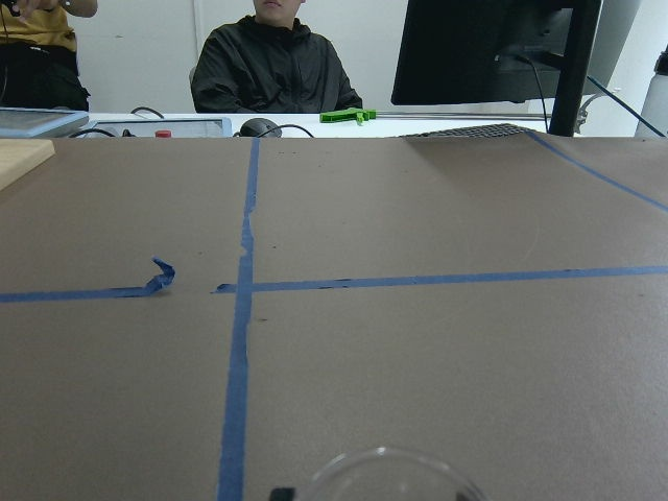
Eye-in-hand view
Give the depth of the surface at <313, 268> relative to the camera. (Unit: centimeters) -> 34.3 cm
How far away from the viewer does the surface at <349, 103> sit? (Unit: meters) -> 1.598 m
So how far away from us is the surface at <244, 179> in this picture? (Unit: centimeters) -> 51.5 cm
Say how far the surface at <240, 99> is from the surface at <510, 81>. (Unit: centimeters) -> 88.6 cm
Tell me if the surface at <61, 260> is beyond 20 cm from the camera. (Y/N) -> Y
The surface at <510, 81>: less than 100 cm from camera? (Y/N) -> Y
